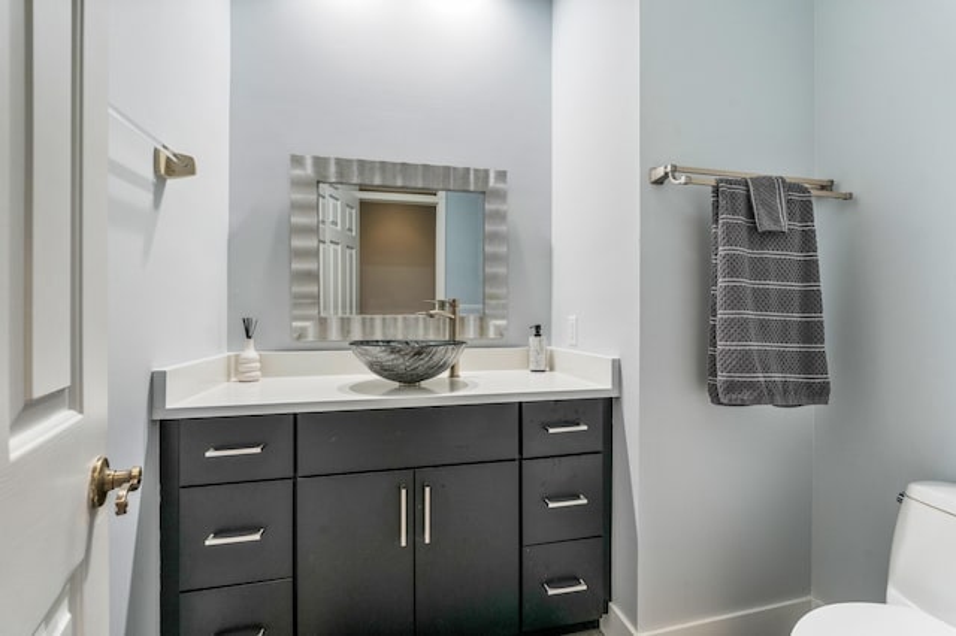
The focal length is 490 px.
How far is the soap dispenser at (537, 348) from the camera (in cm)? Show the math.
Endpoints: (538, 324), (538, 372)
Actual size ≈ 20.1 cm
Size in the image = 372 − 324 = 48 px
Depth = focal length × actual size / size in the image = 490 × 20.1 / 48 = 205.2 cm
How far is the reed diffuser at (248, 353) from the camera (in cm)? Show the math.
Endpoints: (249, 317), (248, 382)
Actual size ≈ 23.9 cm
Size in the image = √((249 − 248)² + (382 − 317)²) = 65 px
Depth = focal length × actual size / size in the image = 490 × 23.9 / 65 = 180.2 cm
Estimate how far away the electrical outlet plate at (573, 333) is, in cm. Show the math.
Endpoints: (573, 315), (573, 347)
Actual size ≈ 13.0 cm
Size in the image = 347 − 315 = 32 px
Depth = focal length × actual size / size in the image = 490 × 13.0 / 32 = 199.1 cm
